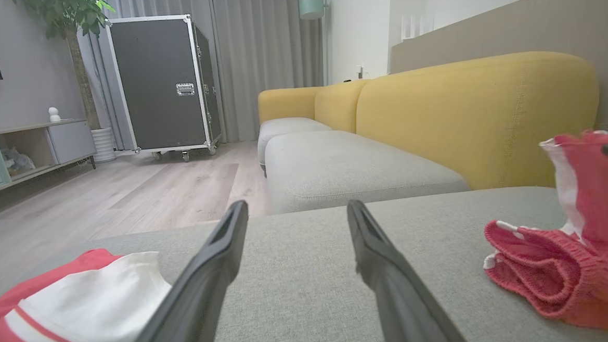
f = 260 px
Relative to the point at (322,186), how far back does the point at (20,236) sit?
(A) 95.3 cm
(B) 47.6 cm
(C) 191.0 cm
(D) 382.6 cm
(B) 47.6 cm
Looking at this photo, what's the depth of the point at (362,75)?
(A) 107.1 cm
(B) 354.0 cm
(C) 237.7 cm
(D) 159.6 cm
(C) 237.7 cm
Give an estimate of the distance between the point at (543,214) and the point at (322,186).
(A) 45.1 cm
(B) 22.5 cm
(A) 45.1 cm
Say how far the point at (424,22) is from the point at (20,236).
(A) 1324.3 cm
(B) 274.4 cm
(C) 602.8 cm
(B) 274.4 cm
